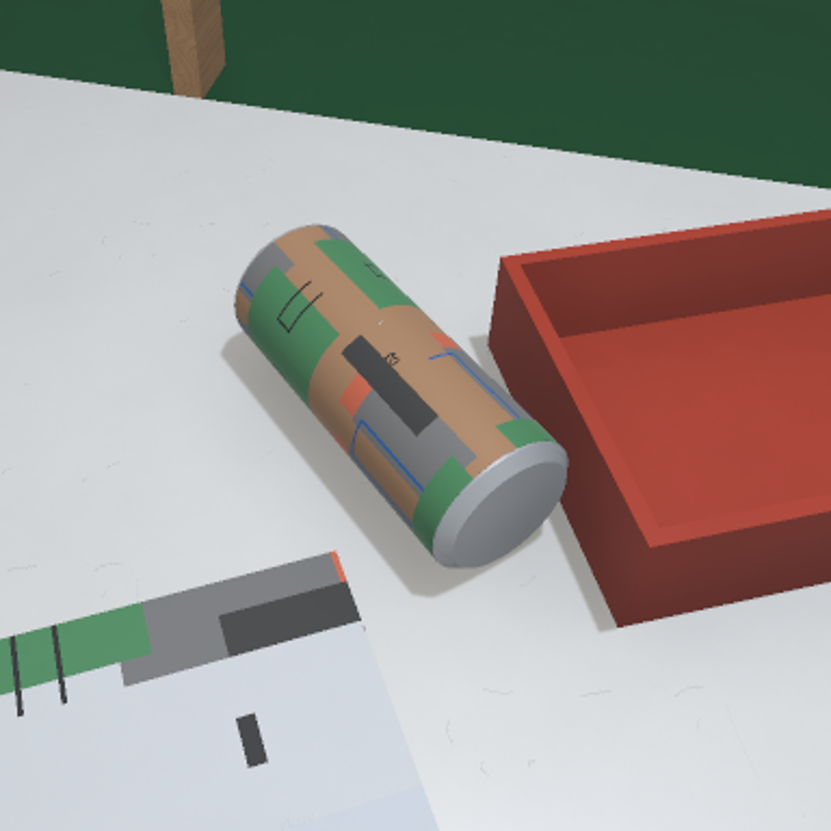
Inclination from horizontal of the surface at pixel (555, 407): 90 degrees
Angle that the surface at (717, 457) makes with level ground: 0 degrees
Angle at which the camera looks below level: 48 degrees
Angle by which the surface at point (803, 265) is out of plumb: 0 degrees
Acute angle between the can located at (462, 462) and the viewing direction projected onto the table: 39 degrees
